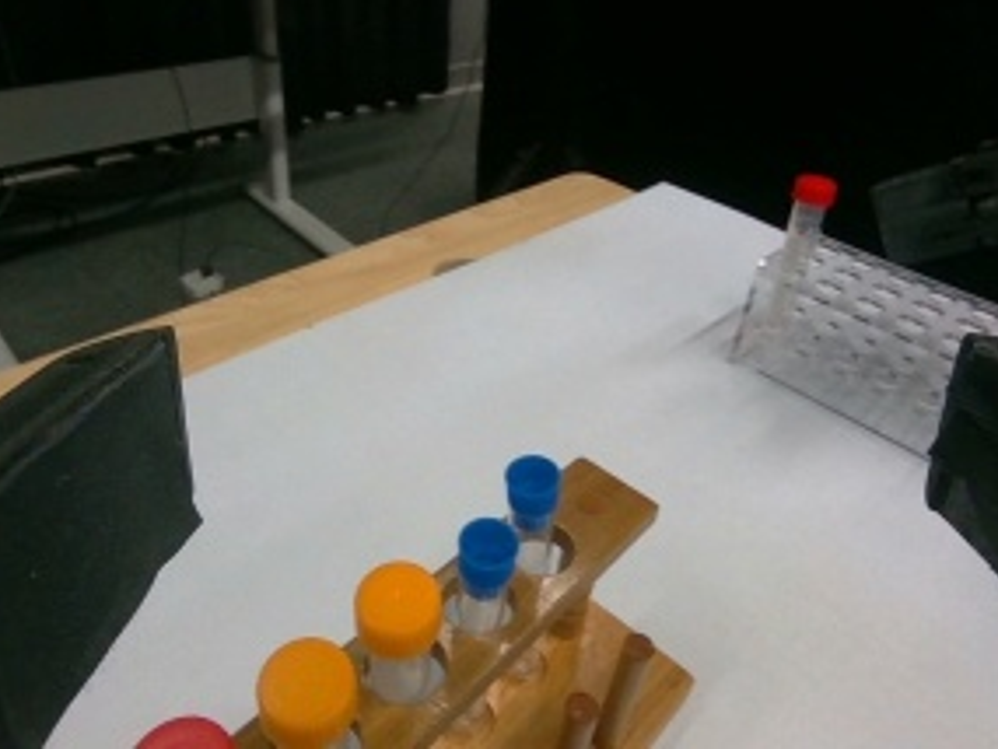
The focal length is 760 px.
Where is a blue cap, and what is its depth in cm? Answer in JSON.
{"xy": [488, 537], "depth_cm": 20.3}
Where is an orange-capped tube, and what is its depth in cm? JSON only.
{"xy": [309, 673], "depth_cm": 16.3}
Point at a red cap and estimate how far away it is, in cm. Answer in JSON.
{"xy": [814, 190], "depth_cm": 42.1}
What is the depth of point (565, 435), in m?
0.422
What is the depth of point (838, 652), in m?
0.320
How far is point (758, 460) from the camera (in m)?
0.416
